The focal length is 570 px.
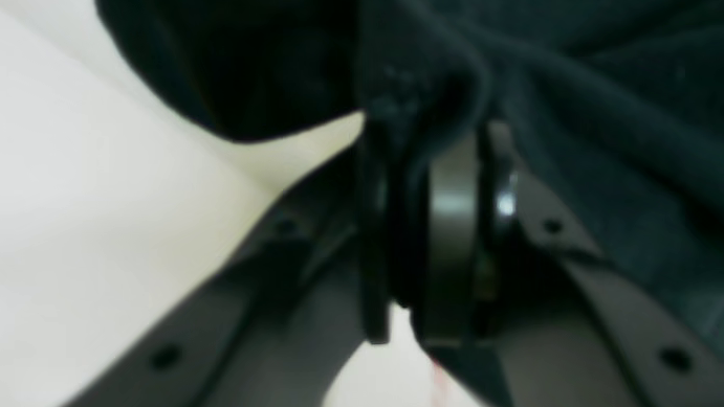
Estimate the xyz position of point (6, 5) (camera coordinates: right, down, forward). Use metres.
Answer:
(-0.387, -0.219, 0.661)

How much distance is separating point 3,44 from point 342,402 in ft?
1.765

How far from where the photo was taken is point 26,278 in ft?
1.964

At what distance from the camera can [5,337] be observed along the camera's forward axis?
0.575 meters

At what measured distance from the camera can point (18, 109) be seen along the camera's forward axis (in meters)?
0.638

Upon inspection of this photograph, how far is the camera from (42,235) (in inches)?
24.29

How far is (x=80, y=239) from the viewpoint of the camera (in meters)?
0.641

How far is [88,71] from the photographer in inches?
27.86

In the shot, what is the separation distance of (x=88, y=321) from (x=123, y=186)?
0.501ft

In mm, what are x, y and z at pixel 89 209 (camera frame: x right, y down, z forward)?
(-292, 5, 656)

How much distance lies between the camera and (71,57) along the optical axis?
0.701 meters

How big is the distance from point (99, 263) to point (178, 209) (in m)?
0.112

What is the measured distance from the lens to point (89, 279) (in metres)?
0.638
